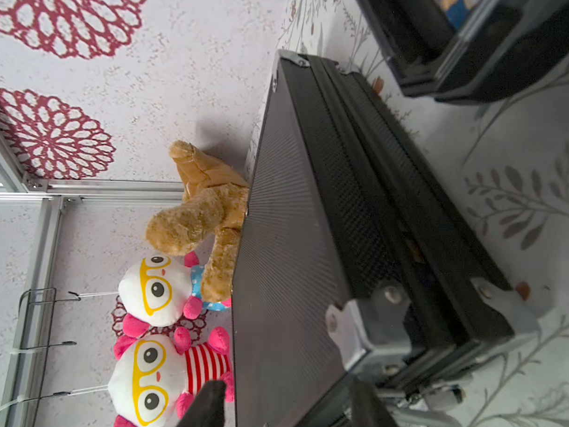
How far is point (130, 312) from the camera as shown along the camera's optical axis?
1.670 feet

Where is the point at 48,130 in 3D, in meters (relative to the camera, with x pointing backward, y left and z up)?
(-0.527, 0.393, 0.129)

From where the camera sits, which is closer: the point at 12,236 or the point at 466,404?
the point at 466,404

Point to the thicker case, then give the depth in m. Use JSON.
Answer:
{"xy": [472, 44], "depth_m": 0.093}

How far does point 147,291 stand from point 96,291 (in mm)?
152

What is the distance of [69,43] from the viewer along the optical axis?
42.2 centimetres

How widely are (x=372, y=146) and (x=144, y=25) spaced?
40.1 cm

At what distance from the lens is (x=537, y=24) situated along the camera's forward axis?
0.306 ft

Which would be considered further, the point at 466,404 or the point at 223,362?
the point at 223,362

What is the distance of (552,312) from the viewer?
11.6cm

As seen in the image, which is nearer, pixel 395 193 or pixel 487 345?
pixel 487 345

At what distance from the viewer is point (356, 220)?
4.70 inches

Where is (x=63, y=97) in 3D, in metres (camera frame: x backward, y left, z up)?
(-0.483, 0.337, 0.164)

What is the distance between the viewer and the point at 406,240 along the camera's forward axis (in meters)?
0.119

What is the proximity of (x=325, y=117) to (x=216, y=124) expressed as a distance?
441 mm

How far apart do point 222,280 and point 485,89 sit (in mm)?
399

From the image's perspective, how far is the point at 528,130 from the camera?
0.125 meters

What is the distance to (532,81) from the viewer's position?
11.1 centimetres
